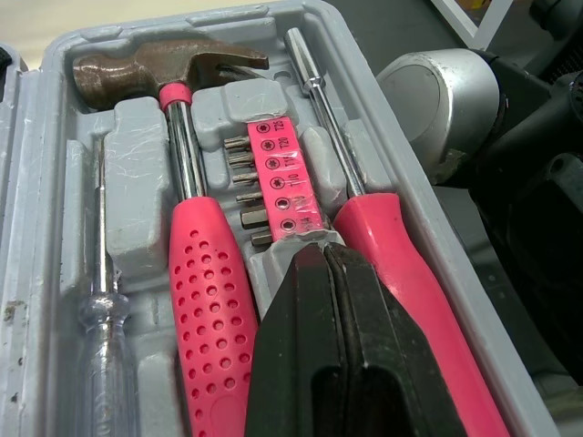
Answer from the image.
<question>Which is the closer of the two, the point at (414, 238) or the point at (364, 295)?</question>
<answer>the point at (364, 295)</answer>
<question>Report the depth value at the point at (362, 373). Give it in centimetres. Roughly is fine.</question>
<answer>~6 centimetres</answer>
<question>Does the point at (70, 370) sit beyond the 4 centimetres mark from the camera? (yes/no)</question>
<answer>yes</answer>
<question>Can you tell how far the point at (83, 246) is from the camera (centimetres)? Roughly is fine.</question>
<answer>~10 centimetres</answer>
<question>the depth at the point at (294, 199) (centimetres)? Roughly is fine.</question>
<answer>~11 centimetres</answer>
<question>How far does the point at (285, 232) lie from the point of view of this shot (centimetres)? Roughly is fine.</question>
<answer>~10 centimetres</answer>
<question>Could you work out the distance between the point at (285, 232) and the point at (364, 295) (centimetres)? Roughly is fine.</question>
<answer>~4 centimetres</answer>
